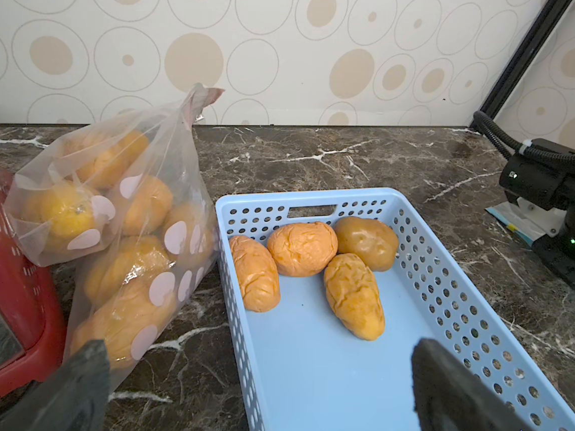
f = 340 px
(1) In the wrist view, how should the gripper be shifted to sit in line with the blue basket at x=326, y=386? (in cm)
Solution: right by 6.4 cm, down by 23.9 cm
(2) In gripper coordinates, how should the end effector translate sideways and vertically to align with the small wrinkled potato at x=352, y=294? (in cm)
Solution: right by 9.8 cm, down by 18.8 cm
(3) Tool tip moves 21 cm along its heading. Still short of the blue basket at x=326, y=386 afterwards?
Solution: no
